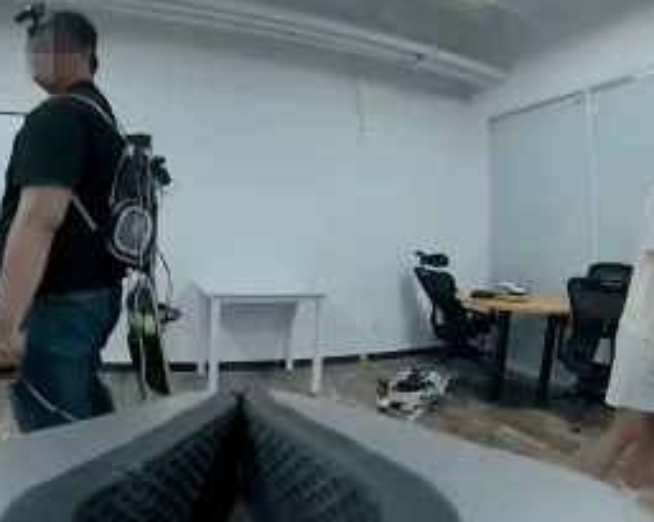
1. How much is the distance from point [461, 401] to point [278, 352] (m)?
1.48
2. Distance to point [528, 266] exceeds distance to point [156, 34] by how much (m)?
0.93
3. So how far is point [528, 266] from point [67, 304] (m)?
3.62
